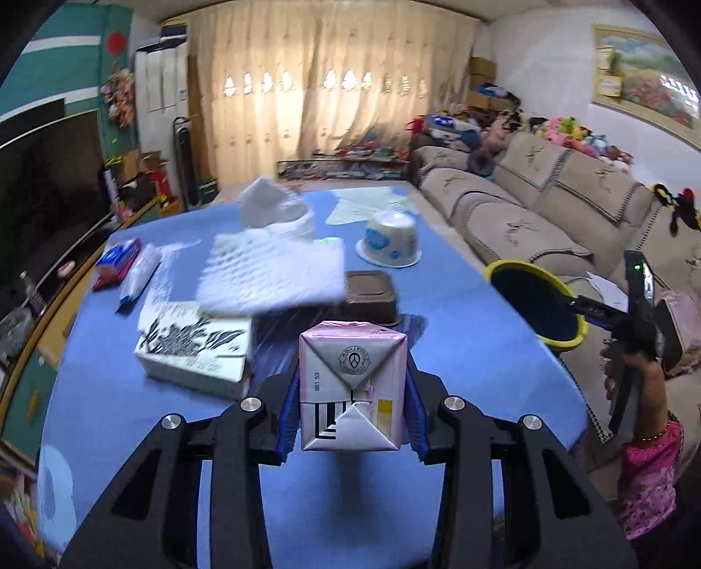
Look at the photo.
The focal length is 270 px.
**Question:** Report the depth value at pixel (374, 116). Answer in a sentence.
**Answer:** Pixel (374, 116) lies at roughly 2441 mm from the camera.

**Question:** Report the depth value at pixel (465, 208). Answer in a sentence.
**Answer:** Pixel (465, 208) lies at roughly 1492 mm from the camera.

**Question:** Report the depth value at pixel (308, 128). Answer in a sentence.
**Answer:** Pixel (308, 128) lies at roughly 2500 mm from the camera.

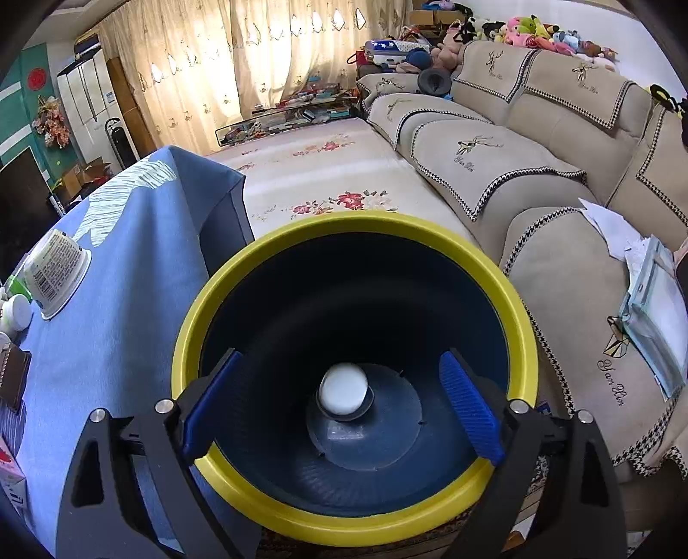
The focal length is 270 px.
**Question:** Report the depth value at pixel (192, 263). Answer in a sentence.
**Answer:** Pixel (192, 263) lies at roughly 239 mm from the camera.

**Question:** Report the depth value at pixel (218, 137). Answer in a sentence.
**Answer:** Pixel (218, 137) lies at roughly 2064 mm from the camera.

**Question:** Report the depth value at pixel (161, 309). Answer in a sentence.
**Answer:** Pixel (161, 309) lies at roughly 181 mm from the camera.

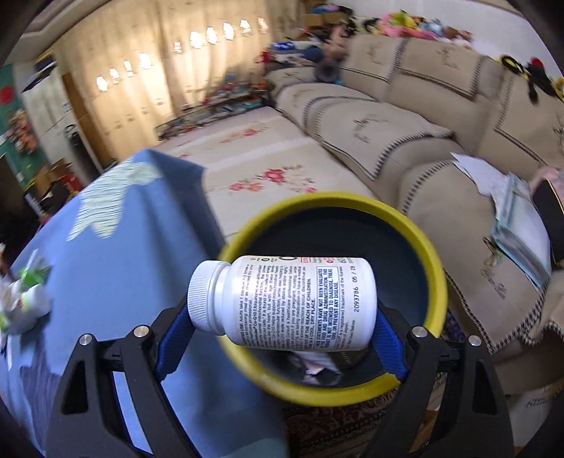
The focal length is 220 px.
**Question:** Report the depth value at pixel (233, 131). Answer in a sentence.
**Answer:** Pixel (233, 131) lies at roughly 1718 mm from the camera.

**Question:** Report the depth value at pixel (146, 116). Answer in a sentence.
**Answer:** Pixel (146, 116) lies at roughly 2006 mm from the camera.

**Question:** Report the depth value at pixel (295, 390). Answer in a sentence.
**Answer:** Pixel (295, 390) lies at roughly 131 mm from the camera.

